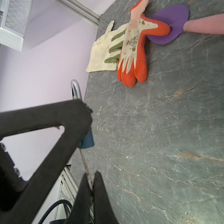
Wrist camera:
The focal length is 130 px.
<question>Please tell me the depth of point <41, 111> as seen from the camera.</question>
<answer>0.06 m</answer>
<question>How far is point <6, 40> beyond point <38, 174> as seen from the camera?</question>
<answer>0.31 m</answer>
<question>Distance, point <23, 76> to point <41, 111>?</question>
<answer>0.54 m</answer>
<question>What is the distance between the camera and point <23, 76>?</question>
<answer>0.47 m</answer>
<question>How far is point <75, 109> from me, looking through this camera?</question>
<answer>0.07 m</answer>
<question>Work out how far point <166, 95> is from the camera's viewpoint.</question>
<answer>0.27 m</answer>
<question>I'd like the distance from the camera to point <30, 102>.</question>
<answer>0.49 m</answer>
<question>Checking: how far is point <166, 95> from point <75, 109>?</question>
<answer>0.24 m</answer>
